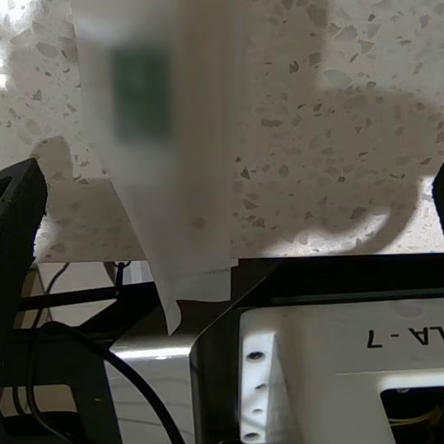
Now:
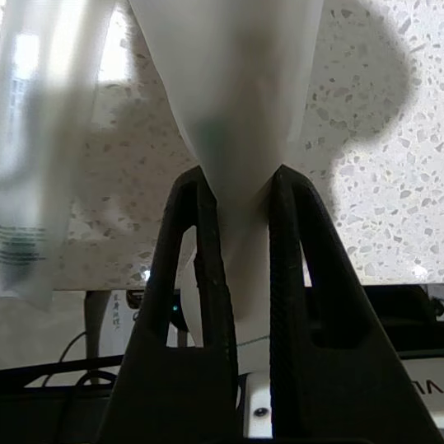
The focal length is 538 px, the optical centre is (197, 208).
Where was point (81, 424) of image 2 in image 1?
[52, 367]
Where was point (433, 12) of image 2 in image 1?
out of view
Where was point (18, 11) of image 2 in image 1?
out of view
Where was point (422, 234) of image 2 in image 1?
out of view
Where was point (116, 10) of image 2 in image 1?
out of view
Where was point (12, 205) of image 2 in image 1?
out of view
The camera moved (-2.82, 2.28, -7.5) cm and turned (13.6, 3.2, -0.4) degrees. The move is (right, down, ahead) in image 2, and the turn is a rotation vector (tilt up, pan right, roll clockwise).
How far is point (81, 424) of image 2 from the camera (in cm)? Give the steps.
Same point in image 1: (52, 367)
Lens distortion: small
Without the rotation = (52, 367) rotated by (-13.6, -3.2, 0.4) degrees = (0, 523)
Disparity in y = 523 - 424 = 99 px
Pixels from centre = 523 - 208 = 315 px
Depth = (focal length * move down - pixels from centre * move ahead) / disparity = (538 * 2.28 - 315 * (-7.5)) / 99 = (1226.64 - (-2362.5)) / 99 = 3589.14 / 99 = 36.3 cm
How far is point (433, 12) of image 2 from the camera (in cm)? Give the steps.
Same point in image 1: out of view, so can't triangulate
Depth: about 20.3 cm
